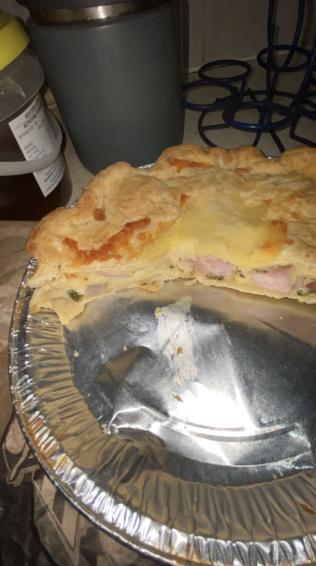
<question>dist the white jar label at pixel (38, 142) to the pink ham piece at pixel (212, 266)? Answer in inches. Spell it out.</question>
<answer>Five inches.</answer>
<question>Report the depth value at the white jar label. Answer in inches. Spell it out.</question>
<answer>Eleven inches.</answer>
<question>From this vantage point, how far off is the pink ham piece at pixel (212, 266)? Answer in inches. Spell it out.</question>
<answer>Eleven inches.</answer>
